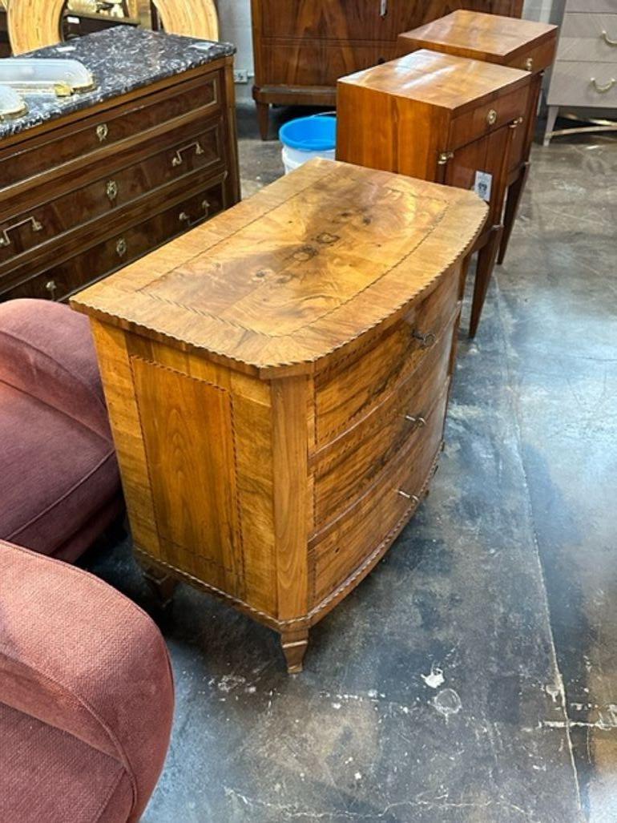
To pick up the white plastic container, how wide is it across?
A) 0.8 feet
B) 0.5 feet
A

What's the depth of the white plastic container in this frame?
A) 8.8 feet
B) 5.0 feet
C) 15.6 feet
C

What's the distance to the bottom drawer at pixel [375, 512] from the camera position?
A) 5.5 feet
B) 9.4 feet
B

